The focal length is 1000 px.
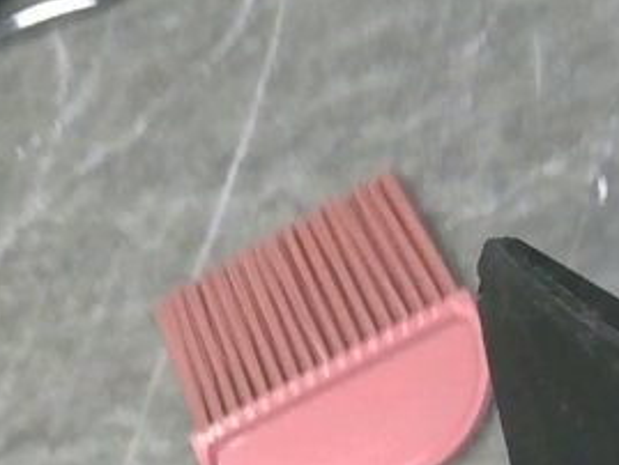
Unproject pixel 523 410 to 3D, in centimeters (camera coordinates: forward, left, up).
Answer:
(13.4, -2.7, -2.3)

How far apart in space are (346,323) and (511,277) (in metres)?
0.260

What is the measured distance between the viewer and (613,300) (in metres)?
0.124

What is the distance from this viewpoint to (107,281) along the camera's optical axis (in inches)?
17.60

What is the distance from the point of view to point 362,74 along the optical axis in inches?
17.26

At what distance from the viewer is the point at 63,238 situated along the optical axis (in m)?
0.465

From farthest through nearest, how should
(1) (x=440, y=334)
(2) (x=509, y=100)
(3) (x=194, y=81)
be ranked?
(3) (x=194, y=81)
(2) (x=509, y=100)
(1) (x=440, y=334)

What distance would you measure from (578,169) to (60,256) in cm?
23.3

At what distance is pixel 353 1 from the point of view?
1.493 ft

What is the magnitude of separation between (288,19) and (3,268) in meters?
0.181

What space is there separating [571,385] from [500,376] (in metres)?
0.030

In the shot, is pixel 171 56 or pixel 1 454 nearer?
pixel 1 454

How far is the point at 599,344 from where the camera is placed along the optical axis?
0.107 metres

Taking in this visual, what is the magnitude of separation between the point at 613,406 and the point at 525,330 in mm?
29

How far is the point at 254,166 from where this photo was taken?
1.447ft

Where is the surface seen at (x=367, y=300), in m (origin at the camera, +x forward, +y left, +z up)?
(0.397, -0.021, -0.026)

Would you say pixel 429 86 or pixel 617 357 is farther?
pixel 429 86

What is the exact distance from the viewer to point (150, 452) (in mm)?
409

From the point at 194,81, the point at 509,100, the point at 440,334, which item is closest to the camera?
the point at 440,334

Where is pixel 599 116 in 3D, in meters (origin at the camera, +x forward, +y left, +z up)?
(0.392, -0.111, 0.045)

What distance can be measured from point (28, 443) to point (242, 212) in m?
0.135

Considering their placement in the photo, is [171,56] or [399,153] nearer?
[399,153]

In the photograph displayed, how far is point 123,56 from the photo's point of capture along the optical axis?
49.5 centimetres
